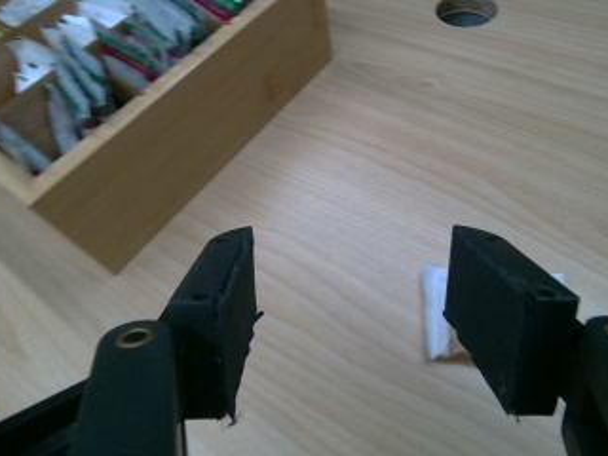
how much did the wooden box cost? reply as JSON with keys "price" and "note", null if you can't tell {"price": null, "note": "can't tell the price from a photo"}
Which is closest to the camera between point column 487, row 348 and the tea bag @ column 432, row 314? point column 487, row 348
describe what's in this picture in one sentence An open black gripper is over a light wood-grain table, with a wooden box of small packets at the upper left and a small, mostly white packet partly hidden behind the right jaw.
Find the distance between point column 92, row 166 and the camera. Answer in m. 0.208
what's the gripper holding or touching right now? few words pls Nothing, the jaws look open and empty
